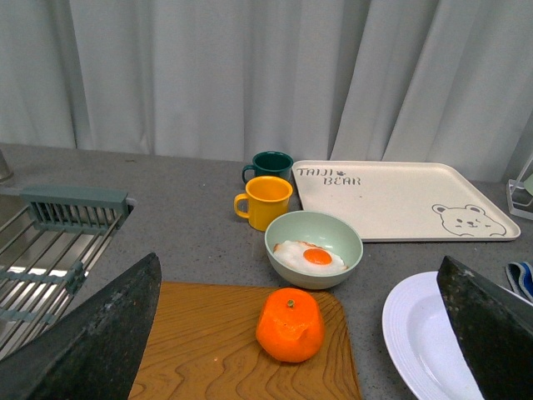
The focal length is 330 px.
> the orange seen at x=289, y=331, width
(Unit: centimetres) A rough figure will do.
7
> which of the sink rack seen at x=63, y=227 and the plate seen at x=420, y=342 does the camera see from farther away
sink rack
